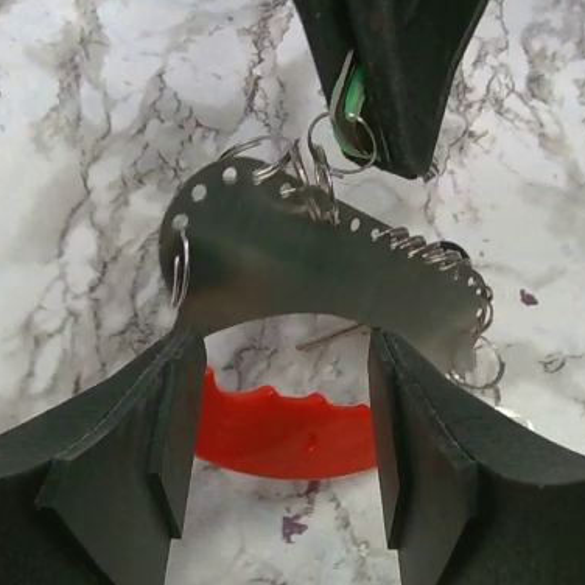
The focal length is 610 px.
distance from camera to the red fob? Use centimetres. Round it.
19 cm
What's the camera's distance to the green-tagged key? Use centimetres. Round it.
15 cm
Verify: TCP axis passes within 2 cm of the green-tagged key. (yes/no)
No
Are you pointing at the red fob closely enough that the miss is under 3.1 cm? (yes/no)
No
